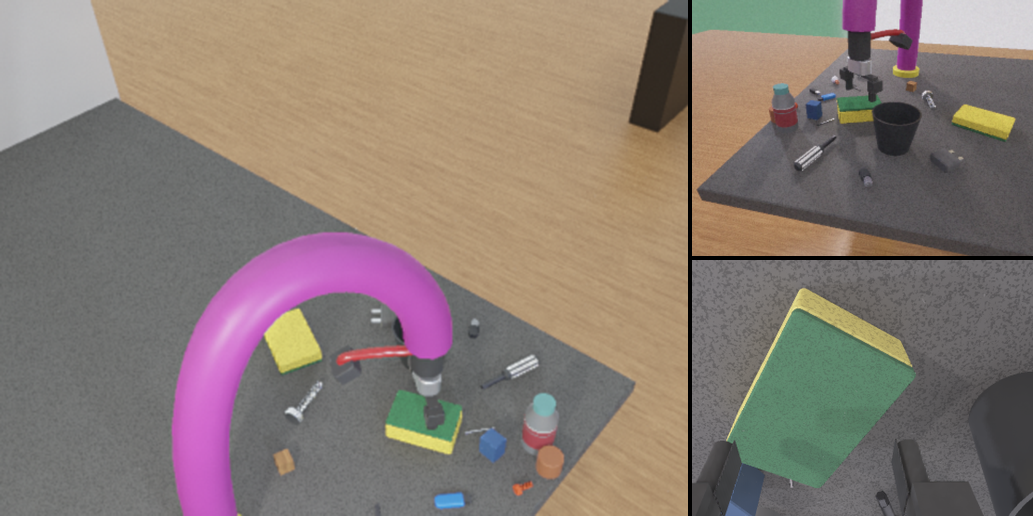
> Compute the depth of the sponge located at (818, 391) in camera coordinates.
About 0.141 meters.
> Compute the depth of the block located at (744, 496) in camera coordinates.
About 0.198 meters.
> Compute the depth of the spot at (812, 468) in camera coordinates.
About 0.173 meters.
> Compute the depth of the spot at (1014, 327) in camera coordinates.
About 0.172 meters.
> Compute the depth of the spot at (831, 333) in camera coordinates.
About 0.123 meters.
